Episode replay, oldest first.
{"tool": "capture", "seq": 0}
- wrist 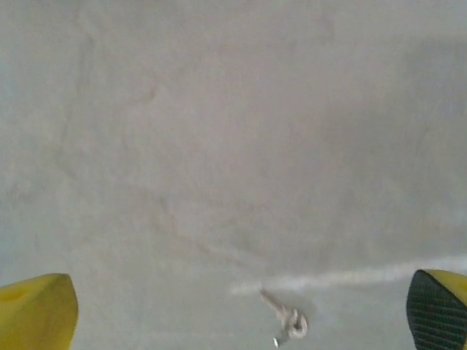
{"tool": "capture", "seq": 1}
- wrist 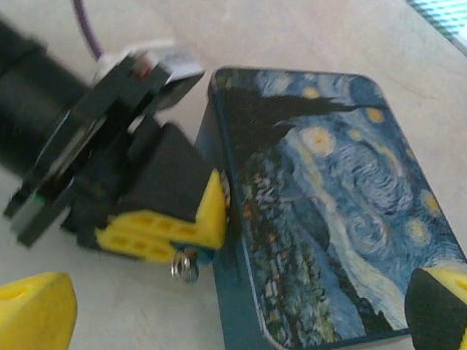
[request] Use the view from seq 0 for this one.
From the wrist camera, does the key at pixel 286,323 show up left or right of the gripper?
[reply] Right!
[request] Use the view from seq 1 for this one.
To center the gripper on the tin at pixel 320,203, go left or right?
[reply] Right.
